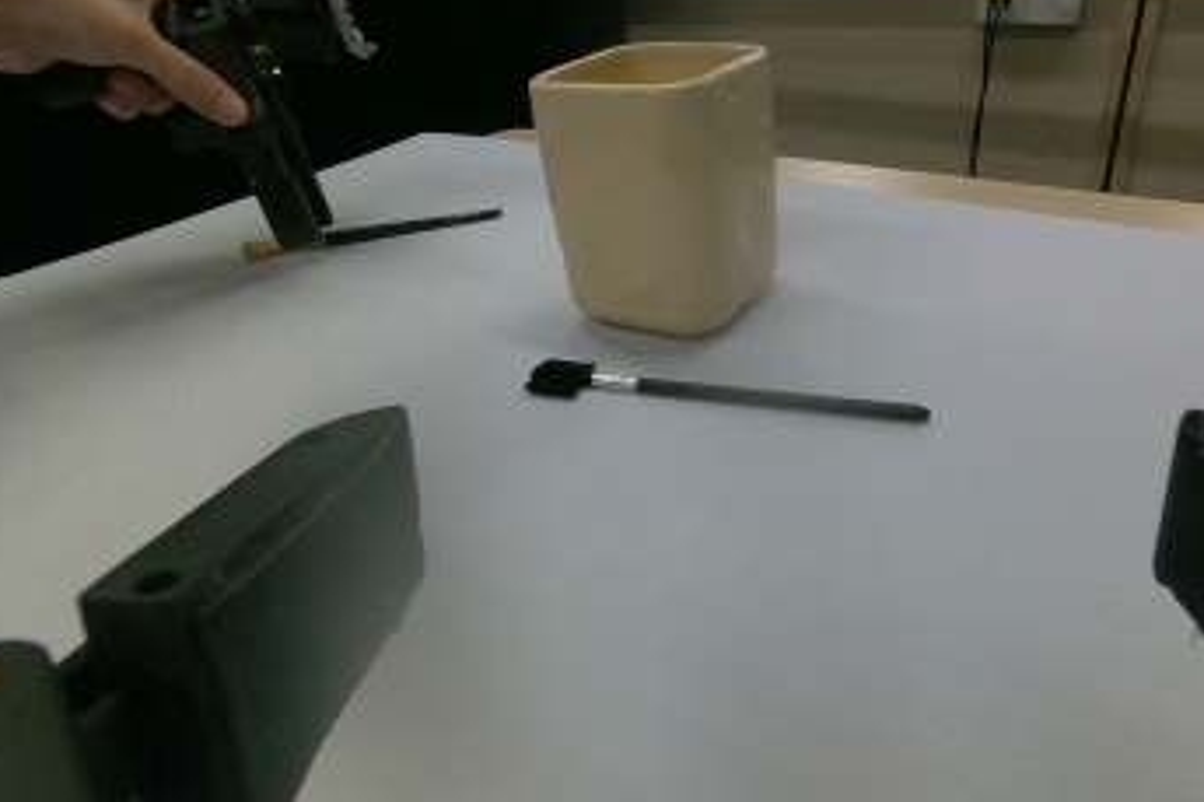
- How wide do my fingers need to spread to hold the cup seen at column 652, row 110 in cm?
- 9.7 cm
